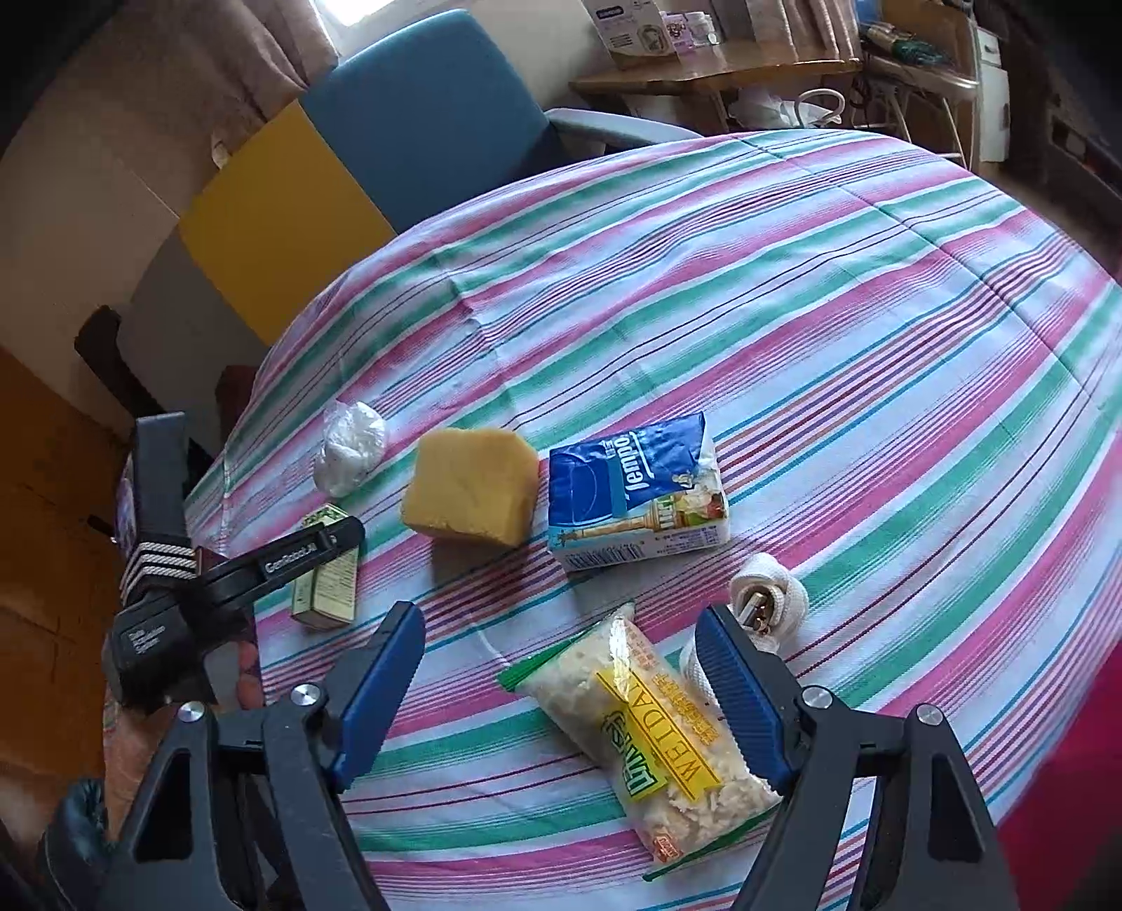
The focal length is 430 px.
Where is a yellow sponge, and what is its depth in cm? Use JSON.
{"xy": [473, 488], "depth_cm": 19.8}
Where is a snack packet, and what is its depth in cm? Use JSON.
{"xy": [687, 792], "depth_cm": 10.9}
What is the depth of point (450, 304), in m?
0.324
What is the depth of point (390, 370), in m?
0.333
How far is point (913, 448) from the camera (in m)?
0.147
